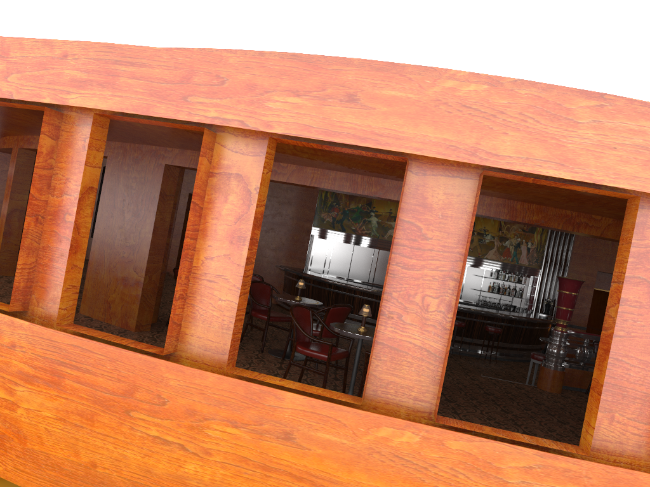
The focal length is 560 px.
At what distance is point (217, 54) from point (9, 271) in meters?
7.35

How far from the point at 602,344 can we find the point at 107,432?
3010 millimetres

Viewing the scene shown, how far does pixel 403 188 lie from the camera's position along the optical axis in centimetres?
329

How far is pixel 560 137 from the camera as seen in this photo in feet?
9.93

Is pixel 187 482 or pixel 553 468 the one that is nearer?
pixel 553 468

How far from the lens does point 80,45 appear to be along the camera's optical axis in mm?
3710

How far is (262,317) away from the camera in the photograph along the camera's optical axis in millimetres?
7042

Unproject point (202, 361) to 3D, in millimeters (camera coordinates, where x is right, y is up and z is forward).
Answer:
(-783, -708, 3605)

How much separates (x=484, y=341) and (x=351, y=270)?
4.59 metres

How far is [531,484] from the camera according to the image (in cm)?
303

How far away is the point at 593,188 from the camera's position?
10.1 feet

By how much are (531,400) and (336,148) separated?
521cm

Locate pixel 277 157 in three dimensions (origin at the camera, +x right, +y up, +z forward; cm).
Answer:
(-48, 96, 576)

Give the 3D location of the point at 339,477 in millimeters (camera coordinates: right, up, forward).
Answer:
(81, -1277, 3178)

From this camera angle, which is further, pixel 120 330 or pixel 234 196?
pixel 120 330

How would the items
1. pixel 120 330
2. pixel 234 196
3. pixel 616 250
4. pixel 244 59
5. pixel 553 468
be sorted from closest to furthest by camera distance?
pixel 553 468 < pixel 244 59 < pixel 234 196 < pixel 120 330 < pixel 616 250

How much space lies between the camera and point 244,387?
3.31m

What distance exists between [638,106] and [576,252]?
9.91 meters

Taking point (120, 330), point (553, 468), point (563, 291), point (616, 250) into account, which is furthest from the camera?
point (616, 250)

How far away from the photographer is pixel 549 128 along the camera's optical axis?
3.03 metres

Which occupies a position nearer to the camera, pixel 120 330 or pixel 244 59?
pixel 244 59

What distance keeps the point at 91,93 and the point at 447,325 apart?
2698 mm

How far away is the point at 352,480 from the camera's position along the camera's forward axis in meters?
3.16
